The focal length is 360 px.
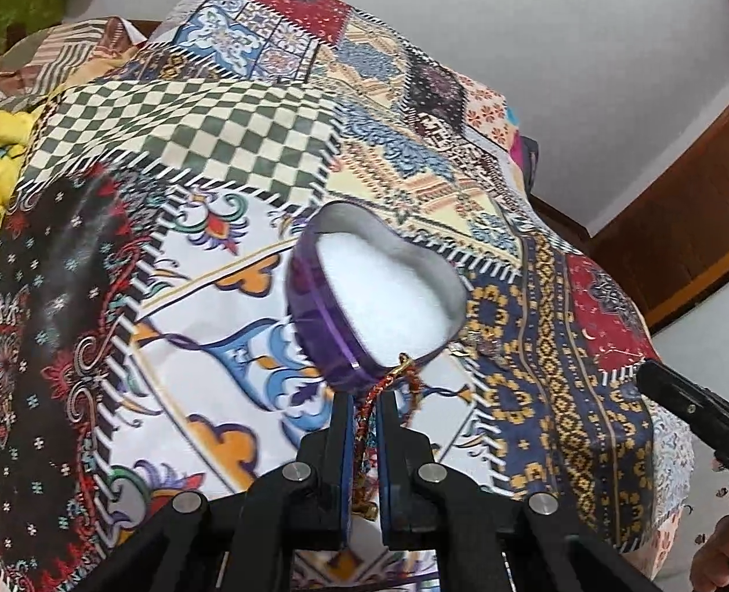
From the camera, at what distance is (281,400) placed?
146 mm

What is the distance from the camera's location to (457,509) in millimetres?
64

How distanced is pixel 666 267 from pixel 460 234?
1.86 metres

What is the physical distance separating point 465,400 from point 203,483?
149 millimetres

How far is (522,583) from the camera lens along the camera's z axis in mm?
51

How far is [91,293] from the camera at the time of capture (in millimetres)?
136

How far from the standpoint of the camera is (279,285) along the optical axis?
18.0 cm

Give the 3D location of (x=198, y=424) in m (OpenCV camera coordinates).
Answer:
(-0.065, 0.049, 0.122)

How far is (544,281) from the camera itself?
287 millimetres

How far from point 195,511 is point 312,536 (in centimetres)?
2.7

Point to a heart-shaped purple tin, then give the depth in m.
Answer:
(341, 339), 0.147 m

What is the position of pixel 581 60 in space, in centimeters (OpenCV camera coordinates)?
(94.2, -105.0, 108.5)

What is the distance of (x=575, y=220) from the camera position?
76.17 inches

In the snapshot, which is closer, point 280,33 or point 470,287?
point 470,287

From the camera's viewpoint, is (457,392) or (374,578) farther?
(457,392)

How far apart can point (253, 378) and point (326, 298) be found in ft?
0.15

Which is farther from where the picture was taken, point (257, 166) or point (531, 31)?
point (531, 31)

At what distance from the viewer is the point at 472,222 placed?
0.27 metres
